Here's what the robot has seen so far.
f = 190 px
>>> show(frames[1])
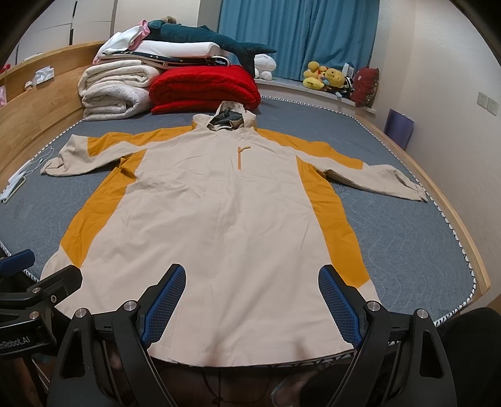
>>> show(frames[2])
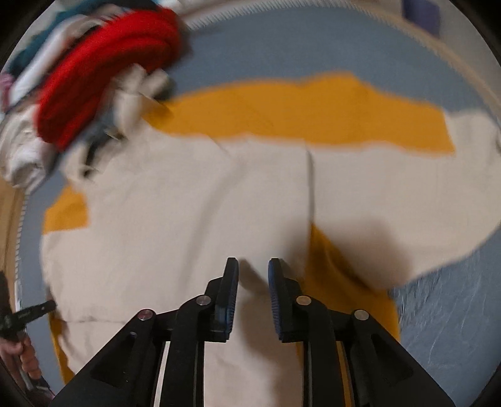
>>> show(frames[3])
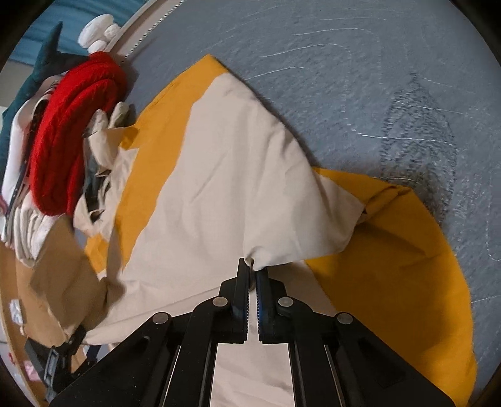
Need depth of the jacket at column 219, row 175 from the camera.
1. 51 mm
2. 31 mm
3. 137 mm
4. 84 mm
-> 3
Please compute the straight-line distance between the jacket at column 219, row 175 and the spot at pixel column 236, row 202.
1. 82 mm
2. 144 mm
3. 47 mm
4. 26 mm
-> 4
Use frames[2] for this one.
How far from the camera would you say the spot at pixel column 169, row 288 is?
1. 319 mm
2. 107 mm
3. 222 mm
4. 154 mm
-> 4
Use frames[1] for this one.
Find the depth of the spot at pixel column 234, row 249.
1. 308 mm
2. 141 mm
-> 1
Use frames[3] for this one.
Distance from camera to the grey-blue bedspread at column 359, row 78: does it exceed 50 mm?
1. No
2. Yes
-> 2
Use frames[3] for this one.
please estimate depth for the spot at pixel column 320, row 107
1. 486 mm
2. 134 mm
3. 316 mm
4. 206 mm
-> 2
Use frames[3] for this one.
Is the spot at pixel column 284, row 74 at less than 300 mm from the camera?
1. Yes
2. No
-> 1
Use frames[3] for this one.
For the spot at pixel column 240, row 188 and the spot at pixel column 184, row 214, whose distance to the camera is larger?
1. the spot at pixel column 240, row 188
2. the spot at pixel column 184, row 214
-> 2
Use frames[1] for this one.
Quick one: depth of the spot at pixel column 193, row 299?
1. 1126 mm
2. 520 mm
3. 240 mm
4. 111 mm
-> 3
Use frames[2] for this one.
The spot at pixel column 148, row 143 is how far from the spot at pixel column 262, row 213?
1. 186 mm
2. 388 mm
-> 1
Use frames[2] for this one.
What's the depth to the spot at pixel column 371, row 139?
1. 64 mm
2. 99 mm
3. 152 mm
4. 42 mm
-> 3
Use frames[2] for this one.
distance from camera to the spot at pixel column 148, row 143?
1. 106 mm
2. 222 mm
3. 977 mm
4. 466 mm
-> 2
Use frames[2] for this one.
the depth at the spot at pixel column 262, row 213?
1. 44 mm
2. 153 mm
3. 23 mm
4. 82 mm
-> 2
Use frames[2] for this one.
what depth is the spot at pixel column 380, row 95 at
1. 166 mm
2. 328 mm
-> 1
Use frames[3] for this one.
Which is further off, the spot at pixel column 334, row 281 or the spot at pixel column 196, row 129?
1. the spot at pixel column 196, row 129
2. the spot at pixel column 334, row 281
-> 1
